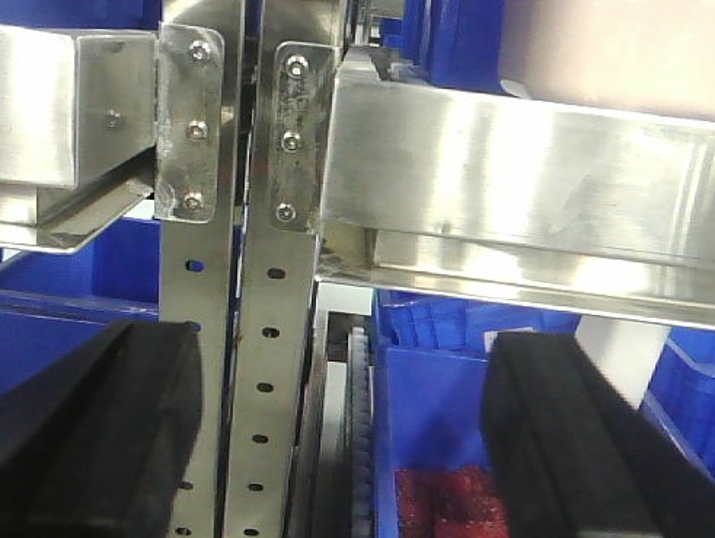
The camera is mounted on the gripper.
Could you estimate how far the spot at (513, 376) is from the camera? 0.109 meters
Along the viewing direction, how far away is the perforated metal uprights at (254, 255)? 0.449 meters
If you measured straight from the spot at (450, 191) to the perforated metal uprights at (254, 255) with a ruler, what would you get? 0.152 meters
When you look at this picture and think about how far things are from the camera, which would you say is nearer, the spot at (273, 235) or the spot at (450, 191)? the spot at (450, 191)
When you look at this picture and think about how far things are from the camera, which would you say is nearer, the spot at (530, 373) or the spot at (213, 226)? the spot at (530, 373)
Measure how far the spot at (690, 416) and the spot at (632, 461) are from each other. 0.977 meters
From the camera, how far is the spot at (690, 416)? 0.969 meters
